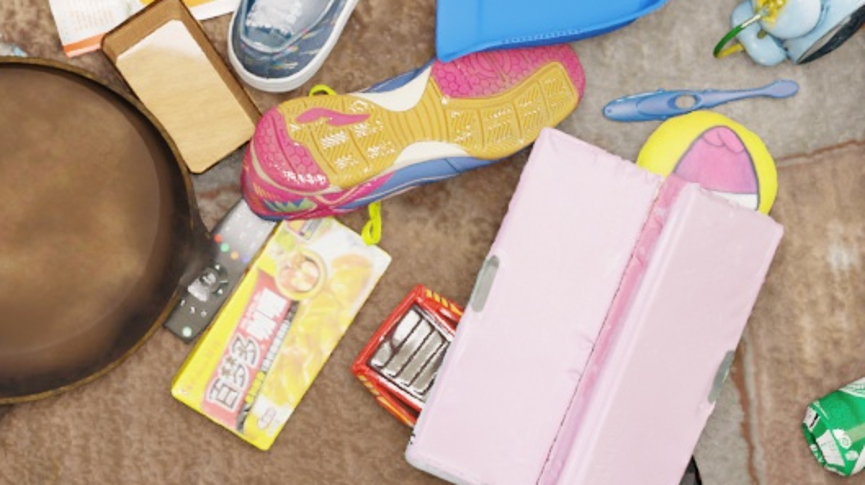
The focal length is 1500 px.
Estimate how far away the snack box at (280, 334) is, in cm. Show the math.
Edge pixels: (346, 226), (216, 423)
True size: about 15.4 cm
Apparent size = sqrt((346 - 216)^2 + (423 - 226)^2) = 236 px
Depth = focal length * true size / apparent size = 1500 * 15.4 / 236 = 97.9 cm
